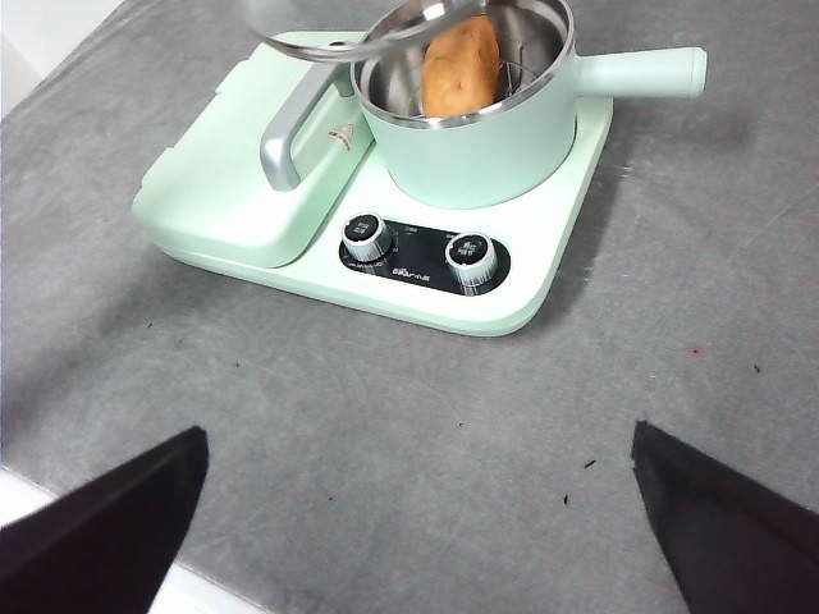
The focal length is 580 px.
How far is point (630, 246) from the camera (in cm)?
44.6
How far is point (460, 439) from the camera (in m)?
0.40
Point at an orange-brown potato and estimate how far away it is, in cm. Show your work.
Pixel: (462, 63)
Endpoints: (425, 66), (498, 66)
Apparent span = 498 - 425 = 73 px
Physical span ≈ 5.3 cm
Depth = focal length · physical span / apparent span = 580 · 5.3 / 73 = 42.1 cm
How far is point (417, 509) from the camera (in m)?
0.38
